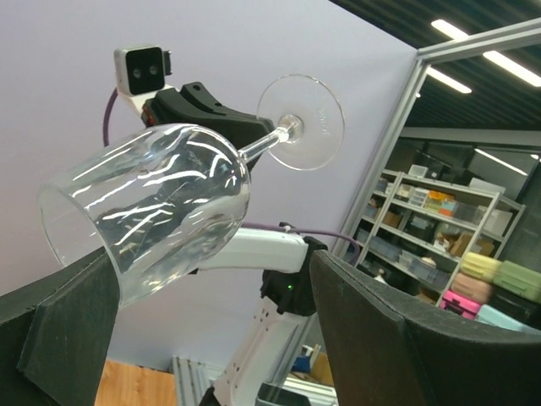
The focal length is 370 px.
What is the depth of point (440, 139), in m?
4.682
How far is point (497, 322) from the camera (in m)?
3.174
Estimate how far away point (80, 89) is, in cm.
75.0
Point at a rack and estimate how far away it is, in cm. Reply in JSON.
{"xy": [491, 199], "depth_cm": 375.4}
